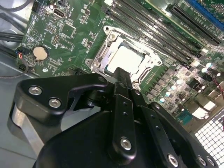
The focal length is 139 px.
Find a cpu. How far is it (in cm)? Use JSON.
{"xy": [126, 58], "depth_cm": 20.6}
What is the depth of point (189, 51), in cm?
20.6
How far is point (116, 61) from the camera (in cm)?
20.8
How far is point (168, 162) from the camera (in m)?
0.062
